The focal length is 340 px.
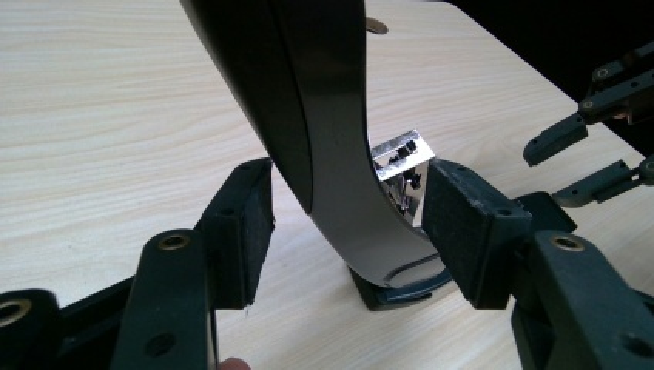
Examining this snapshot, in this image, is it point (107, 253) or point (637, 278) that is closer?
point (107, 253)

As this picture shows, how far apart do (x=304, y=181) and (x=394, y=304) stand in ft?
0.541

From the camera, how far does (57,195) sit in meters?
0.222

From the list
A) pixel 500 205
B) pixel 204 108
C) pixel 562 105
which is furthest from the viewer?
pixel 562 105

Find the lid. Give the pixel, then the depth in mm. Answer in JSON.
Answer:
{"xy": [324, 131], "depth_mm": 77}

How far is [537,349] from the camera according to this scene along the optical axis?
6.4 centimetres

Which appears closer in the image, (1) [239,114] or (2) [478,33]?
(1) [239,114]

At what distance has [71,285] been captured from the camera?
192mm

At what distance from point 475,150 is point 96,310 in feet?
1.232

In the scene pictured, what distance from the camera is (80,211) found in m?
0.219

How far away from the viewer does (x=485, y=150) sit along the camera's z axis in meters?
0.374

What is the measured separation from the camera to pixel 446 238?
0.098m

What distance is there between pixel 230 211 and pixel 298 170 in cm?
2.1

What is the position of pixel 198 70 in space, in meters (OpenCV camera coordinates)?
(-0.129, -0.116, 0.335)

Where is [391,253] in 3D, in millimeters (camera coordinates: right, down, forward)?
(28, 29, 144)

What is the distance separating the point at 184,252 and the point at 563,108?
578 millimetres

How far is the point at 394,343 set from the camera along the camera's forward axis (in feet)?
0.713

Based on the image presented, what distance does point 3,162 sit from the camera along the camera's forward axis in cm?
22.6
